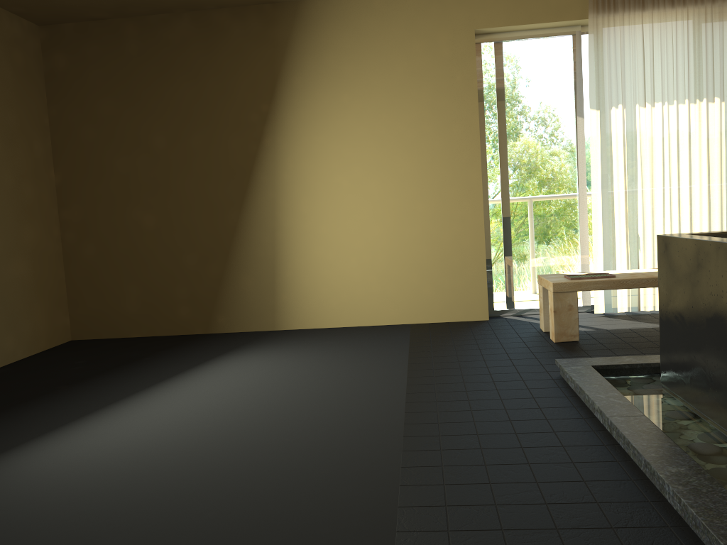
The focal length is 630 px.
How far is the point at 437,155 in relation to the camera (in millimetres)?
5049

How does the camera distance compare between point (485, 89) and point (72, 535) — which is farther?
point (485, 89)

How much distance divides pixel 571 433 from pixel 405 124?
3.13 meters

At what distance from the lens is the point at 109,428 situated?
2.98 metres

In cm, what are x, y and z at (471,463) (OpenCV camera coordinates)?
(40, 73, 231)

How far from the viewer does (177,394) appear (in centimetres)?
351

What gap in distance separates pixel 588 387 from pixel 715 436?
59 cm

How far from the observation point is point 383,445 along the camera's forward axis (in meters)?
2.54

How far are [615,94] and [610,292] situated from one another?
155cm

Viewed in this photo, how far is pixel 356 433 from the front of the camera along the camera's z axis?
2702 millimetres

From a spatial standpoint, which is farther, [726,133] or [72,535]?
[726,133]

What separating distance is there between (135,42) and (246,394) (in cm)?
334

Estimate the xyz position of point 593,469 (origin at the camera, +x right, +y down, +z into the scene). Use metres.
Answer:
(0.80, 0.72, 2.19)

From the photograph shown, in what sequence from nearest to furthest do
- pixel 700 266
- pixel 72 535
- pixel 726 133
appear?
pixel 72 535, pixel 700 266, pixel 726 133

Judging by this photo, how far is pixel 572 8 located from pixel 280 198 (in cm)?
273

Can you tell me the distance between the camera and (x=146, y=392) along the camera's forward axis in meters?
3.59

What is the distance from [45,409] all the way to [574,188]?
13.5 feet

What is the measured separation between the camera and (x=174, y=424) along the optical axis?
2.99 meters

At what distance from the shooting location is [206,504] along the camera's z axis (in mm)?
2109

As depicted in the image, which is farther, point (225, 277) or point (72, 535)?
point (225, 277)

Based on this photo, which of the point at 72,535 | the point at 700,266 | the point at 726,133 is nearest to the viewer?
the point at 72,535

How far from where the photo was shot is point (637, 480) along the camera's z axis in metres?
2.09

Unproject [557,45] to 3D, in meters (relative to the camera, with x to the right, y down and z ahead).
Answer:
(1.56, -1.75, 5.06)
